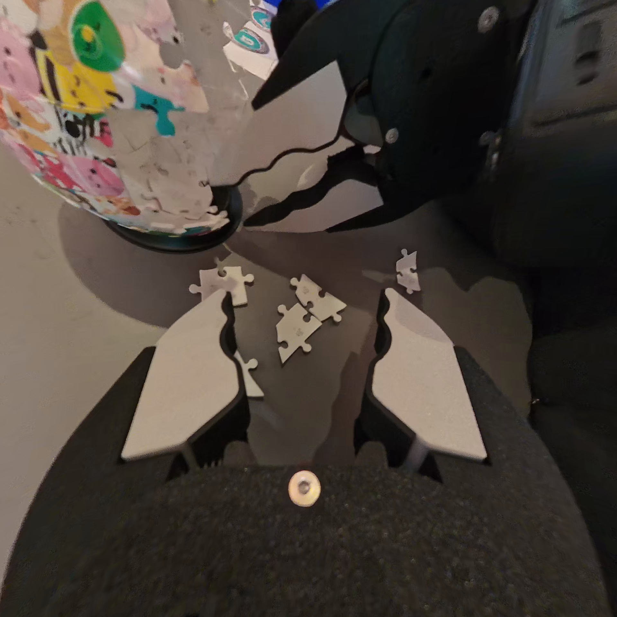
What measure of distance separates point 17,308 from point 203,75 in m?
0.14

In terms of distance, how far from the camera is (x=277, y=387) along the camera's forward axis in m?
0.16

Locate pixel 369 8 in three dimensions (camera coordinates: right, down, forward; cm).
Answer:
(2.2, -10.5, 9.1)

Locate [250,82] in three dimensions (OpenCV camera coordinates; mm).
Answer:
(-56, -217, 249)

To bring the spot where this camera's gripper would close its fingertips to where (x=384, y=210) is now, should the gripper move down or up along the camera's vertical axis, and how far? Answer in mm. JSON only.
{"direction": "up", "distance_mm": 49}

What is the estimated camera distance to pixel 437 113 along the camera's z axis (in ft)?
0.36

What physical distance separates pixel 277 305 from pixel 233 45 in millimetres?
277

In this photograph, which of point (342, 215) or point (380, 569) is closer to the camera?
point (380, 569)

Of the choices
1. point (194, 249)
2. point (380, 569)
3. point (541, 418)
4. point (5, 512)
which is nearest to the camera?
point (380, 569)

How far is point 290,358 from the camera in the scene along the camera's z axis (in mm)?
169

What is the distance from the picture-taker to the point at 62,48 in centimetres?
6.5

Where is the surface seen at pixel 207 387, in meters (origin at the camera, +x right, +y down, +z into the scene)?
(-0.029, 0.023, 0.074)

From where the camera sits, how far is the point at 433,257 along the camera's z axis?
0.839 ft

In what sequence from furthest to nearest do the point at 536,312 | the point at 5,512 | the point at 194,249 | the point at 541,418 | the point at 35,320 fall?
1. the point at 536,312
2. the point at 541,418
3. the point at 194,249
4. the point at 35,320
5. the point at 5,512

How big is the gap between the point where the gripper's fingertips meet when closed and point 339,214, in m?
0.05

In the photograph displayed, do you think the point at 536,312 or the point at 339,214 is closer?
the point at 339,214

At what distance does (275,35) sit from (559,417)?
1.041 ft

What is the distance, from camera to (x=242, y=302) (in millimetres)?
167

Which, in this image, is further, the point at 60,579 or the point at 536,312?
the point at 536,312

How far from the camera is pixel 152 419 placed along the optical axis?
0.214 ft

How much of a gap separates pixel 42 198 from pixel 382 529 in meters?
0.22

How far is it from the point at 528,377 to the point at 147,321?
32.0 cm

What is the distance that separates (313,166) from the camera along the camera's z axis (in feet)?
0.78

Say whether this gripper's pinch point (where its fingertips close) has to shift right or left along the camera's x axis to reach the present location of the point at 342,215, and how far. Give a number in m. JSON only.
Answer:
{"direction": "right", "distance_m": 0.022}

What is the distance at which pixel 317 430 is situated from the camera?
6.27 inches

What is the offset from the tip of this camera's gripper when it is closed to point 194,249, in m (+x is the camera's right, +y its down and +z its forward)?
(-0.074, -0.029, 0.026)

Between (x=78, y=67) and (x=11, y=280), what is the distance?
0.12 meters
